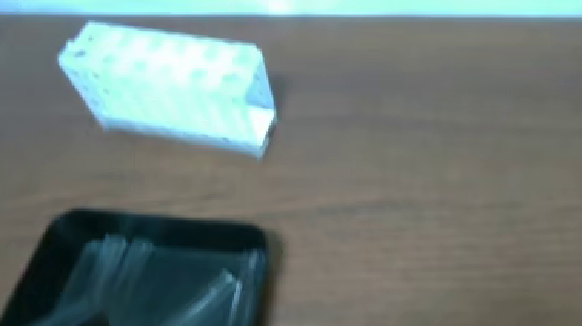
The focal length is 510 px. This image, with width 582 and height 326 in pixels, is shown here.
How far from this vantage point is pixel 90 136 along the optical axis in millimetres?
547

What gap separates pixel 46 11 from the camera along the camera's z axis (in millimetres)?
687

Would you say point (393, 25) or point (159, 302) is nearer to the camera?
point (159, 302)

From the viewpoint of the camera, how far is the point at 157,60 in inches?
18.37

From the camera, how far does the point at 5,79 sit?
24.53 inches

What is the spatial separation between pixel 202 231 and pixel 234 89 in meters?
0.125

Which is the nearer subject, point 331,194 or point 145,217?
point 145,217

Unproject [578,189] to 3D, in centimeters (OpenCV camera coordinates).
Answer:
(26.0, 2.4, 42.8)

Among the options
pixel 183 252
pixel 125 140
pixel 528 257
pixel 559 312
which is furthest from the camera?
pixel 125 140

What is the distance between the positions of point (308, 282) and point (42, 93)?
0.386 m

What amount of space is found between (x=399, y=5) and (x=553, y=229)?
0.321m

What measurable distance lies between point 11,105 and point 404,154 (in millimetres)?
431

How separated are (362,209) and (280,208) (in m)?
0.074

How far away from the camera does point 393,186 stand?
1.505 ft

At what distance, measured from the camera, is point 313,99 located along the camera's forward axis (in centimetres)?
54.1

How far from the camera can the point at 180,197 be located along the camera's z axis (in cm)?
48.4

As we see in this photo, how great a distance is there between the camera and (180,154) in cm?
51.7

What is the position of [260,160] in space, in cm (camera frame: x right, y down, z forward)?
(-2.8, -0.2, 49.8)

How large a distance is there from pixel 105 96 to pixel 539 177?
1.365ft

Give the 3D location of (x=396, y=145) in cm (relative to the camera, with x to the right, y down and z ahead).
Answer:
(10.4, -1.7, 48.8)

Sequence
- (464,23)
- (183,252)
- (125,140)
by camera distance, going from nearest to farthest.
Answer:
1. (183,252)
2. (125,140)
3. (464,23)

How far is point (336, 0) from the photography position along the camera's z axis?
601 mm

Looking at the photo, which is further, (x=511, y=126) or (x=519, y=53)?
(x=519, y=53)
